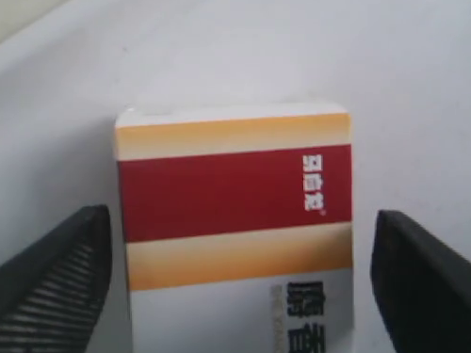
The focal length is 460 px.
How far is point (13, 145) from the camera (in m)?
0.138
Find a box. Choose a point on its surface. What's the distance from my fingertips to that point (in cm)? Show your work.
Where the fingertips would meet: pixel (249, 241), depth ≈ 12.0 cm
Box: pixel (237, 191), depth ≈ 11.5 cm
Forward = object depth − fingertip depth = 11.5 − 12.0 = -0.5 cm
Right of the fingertips ≈ -0.3 cm
Down from the fingertips ≈ -1.4 cm
Distance = √(forward² + right² + down²) = √((-0.5)² + (-0.3)² + (-1.4)²) = 1.5 cm
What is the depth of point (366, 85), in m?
0.150
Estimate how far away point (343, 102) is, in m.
0.149
